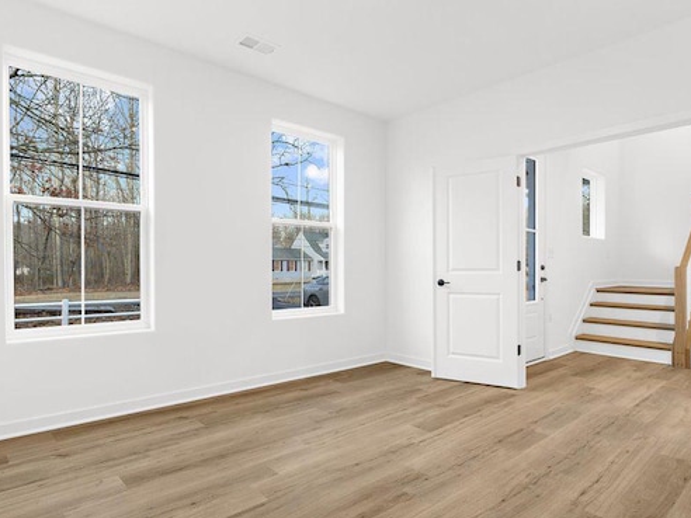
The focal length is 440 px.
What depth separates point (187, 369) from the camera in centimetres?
350

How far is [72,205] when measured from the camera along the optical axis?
3110 millimetres

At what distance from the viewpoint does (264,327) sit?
400 cm

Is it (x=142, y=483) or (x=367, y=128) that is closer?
(x=142, y=483)

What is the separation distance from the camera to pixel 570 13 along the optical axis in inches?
118

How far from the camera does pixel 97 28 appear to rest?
126 inches

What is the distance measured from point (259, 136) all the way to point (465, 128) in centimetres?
202

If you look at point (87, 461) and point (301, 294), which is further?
point (301, 294)

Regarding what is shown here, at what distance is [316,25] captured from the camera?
3.16 m

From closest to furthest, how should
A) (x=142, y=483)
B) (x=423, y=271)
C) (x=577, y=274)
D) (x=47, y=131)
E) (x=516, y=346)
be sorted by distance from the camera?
(x=142, y=483) → (x=47, y=131) → (x=516, y=346) → (x=423, y=271) → (x=577, y=274)

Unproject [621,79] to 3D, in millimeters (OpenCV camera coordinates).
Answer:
(2100, -1358, 3360)

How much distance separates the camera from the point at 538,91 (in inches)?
151

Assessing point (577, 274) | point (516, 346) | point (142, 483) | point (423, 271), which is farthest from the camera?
point (577, 274)

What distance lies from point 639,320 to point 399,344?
10.4 ft

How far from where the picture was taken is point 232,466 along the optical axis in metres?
2.32

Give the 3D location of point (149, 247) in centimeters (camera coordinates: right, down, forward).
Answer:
(-150, -8, 339)

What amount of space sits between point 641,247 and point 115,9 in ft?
25.3

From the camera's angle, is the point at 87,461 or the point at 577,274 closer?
the point at 87,461

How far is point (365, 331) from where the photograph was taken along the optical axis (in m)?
4.90

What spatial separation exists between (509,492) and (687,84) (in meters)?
3.00

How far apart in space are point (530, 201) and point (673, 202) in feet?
11.2

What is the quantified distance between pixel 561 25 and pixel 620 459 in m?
2.87

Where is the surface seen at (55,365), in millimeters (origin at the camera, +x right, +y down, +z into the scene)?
(-1927, 716, 2909)
